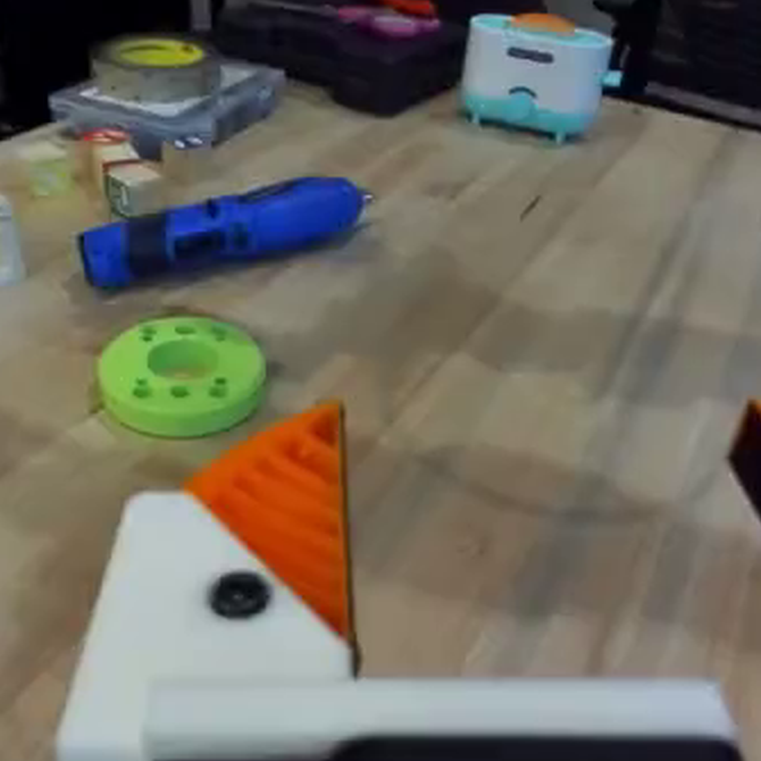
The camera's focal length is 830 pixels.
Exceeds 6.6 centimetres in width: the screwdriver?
no
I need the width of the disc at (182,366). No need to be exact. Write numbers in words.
eight centimetres
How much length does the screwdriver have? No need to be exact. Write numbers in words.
twenty centimetres
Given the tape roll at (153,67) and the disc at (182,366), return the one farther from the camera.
the tape roll
